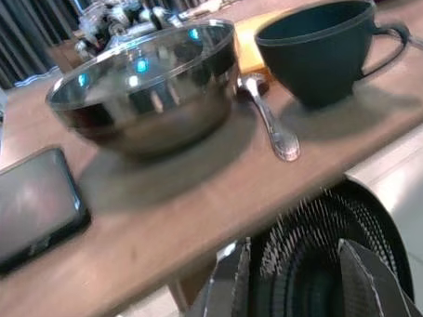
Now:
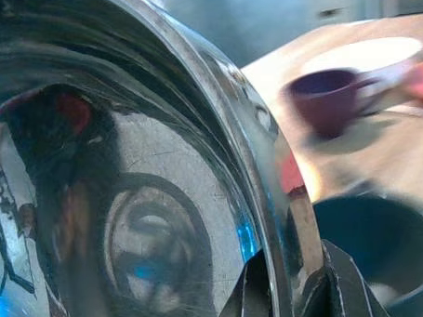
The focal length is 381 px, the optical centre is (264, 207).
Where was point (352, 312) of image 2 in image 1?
on the gripper
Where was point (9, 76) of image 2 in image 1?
out of view
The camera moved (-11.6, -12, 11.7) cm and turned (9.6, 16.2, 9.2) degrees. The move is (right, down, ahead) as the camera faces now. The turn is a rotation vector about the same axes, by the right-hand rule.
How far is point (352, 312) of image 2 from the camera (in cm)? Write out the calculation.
Match in image 1: it moves with the camera, so can't triangulate
Depth: about 7.1 cm
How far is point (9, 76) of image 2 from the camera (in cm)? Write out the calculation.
Match in image 1: out of view, so can't triangulate
Depth: about 13.2 cm
